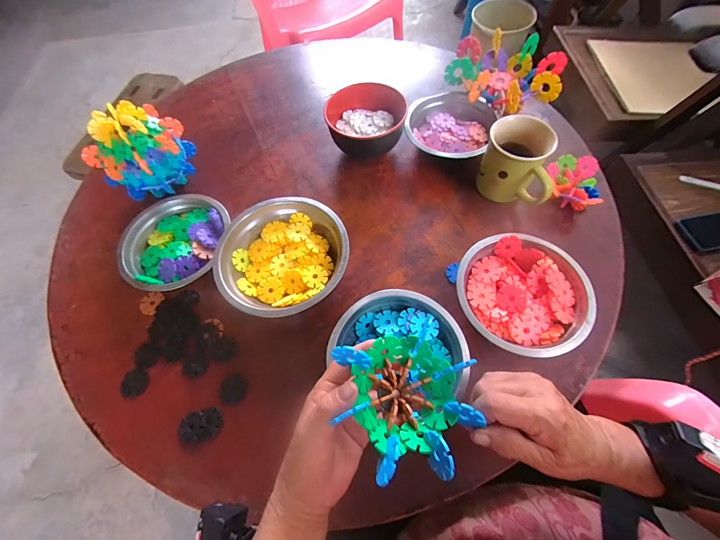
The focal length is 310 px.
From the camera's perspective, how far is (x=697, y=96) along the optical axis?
661mm

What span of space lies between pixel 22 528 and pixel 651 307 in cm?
151.7

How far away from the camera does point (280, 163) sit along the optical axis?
1.685 feet

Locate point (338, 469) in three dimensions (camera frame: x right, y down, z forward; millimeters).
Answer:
(-18, 164, 259)

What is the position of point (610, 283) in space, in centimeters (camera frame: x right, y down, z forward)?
(31.1, 1.6, 39.0)

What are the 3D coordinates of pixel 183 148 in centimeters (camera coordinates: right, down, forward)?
(-26.5, -18.3, 47.3)

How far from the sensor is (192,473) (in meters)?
0.327

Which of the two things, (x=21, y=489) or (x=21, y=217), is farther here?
(x=21, y=217)

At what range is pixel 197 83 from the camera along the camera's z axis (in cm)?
61.8

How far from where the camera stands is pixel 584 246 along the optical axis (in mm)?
422

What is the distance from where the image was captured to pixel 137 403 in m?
0.359

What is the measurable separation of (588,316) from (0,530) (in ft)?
4.228

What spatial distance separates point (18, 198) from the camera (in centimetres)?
116.9

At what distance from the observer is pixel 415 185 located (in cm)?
47.9

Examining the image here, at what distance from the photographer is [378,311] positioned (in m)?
0.376

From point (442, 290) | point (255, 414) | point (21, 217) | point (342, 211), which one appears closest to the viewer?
point (255, 414)

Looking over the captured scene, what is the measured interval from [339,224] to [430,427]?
0.253m

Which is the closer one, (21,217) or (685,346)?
(685,346)

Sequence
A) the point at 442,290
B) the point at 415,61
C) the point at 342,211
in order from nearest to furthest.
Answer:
1. the point at 442,290
2. the point at 342,211
3. the point at 415,61

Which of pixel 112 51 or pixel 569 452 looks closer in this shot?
pixel 569 452

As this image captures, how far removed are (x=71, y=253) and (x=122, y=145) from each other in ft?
0.598

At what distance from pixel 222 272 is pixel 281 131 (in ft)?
0.956

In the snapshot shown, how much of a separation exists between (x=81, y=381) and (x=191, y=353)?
0.425 feet
